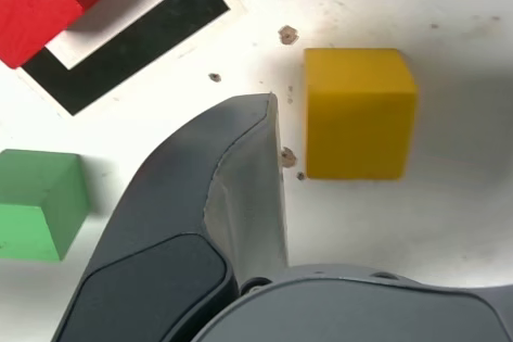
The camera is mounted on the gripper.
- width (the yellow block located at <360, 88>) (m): 0.038
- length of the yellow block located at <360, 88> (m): 0.054
